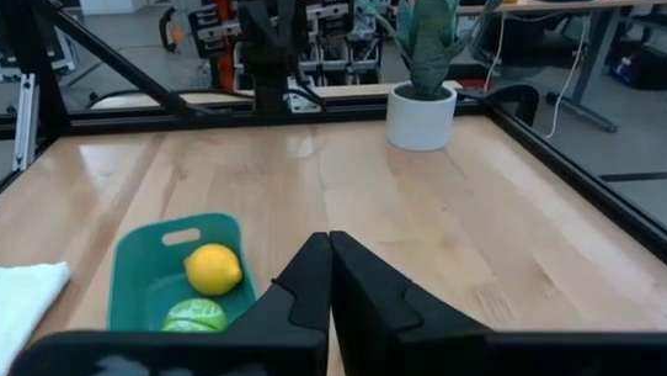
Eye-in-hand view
0.03 m wide hole, the lemon at [211, 264] pass or not
Return a boolean.
false

Next, the distance between the lemon at [211, 264] and the teal tupperware at [151, 286]. (Unit: meters)
0.068 m

